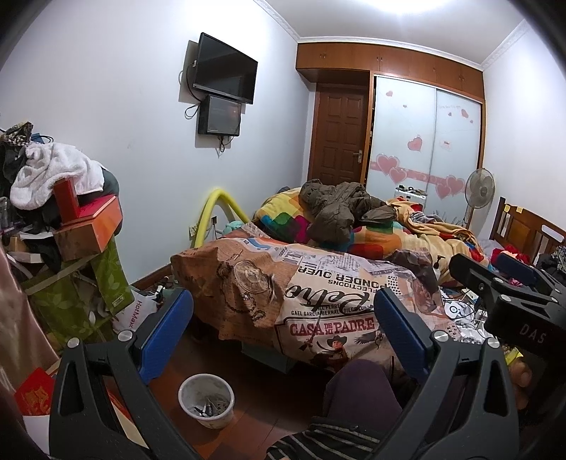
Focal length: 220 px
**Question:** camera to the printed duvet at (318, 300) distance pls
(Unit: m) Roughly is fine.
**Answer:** 0.63 meters

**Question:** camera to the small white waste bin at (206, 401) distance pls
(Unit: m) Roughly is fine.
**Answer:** 0.61 meters

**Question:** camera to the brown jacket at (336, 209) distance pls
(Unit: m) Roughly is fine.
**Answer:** 0.95 meters

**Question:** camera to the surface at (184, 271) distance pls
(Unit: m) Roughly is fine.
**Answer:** 0.74 meters

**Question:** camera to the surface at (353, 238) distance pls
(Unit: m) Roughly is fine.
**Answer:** 0.99 meters

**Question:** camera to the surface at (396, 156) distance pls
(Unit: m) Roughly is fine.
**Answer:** 2.22 meters

